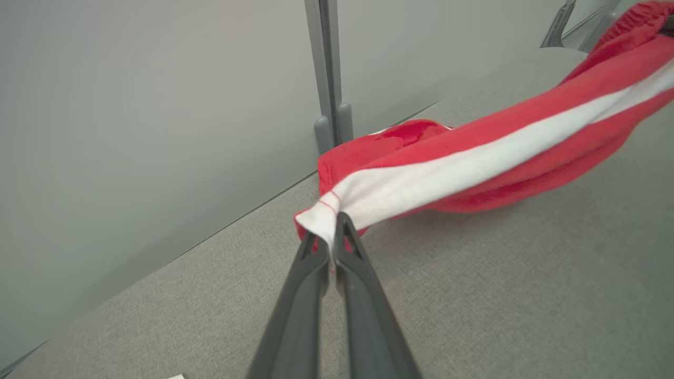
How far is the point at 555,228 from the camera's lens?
0.935 feet

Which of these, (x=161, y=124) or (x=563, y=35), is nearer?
(x=161, y=124)

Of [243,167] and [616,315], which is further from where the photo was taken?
[243,167]

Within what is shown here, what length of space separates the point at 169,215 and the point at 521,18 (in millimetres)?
1133

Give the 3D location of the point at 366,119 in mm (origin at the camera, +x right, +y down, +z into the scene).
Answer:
(83, -172, 699)

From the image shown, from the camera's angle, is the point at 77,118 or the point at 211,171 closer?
the point at 77,118

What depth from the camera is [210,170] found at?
490 mm

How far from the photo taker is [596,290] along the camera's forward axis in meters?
0.243

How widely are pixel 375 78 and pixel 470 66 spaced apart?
41.8 cm

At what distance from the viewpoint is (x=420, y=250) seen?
0.908ft

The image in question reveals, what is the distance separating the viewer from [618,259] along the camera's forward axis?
26.1 cm

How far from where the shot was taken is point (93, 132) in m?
0.332

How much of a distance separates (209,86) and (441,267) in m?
0.399

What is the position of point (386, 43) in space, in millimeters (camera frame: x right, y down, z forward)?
(111, -304, 557)

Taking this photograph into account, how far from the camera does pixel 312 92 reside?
52.0 cm

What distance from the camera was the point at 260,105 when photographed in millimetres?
465

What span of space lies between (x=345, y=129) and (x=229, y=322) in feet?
1.684
